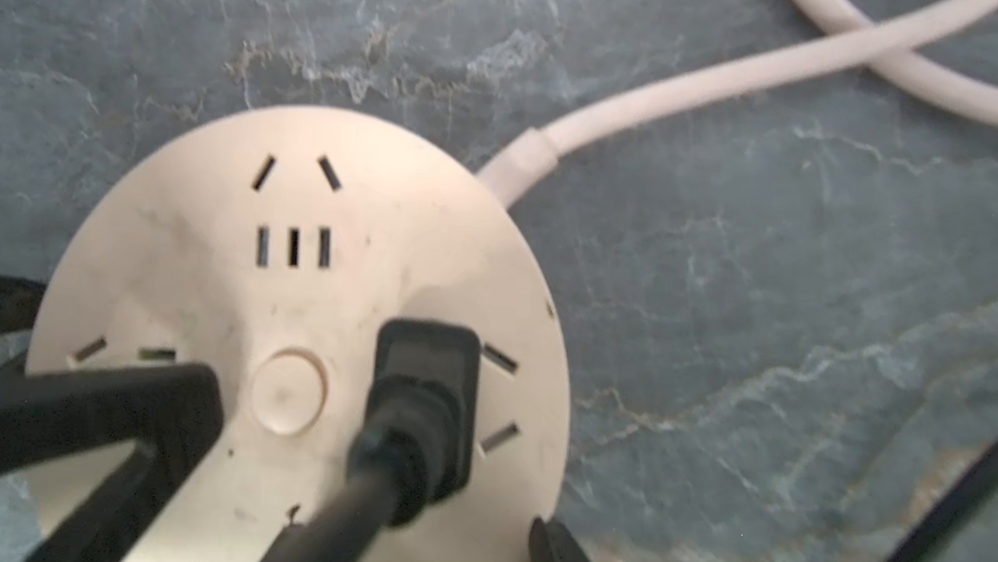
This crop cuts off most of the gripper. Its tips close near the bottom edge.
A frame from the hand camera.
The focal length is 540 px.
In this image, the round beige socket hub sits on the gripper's left.
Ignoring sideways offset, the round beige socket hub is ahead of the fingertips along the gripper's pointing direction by 0.035 meters.
